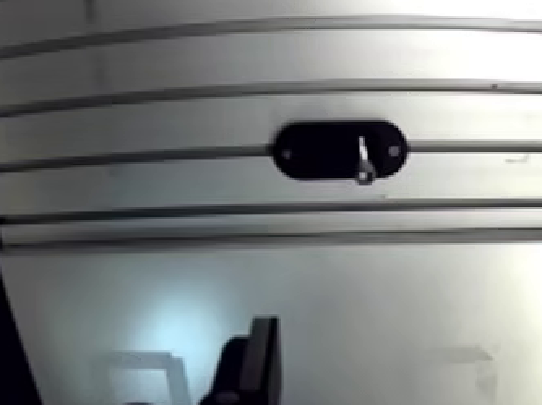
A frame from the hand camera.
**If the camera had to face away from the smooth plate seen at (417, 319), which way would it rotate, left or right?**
left

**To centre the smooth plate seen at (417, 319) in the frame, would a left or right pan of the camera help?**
right

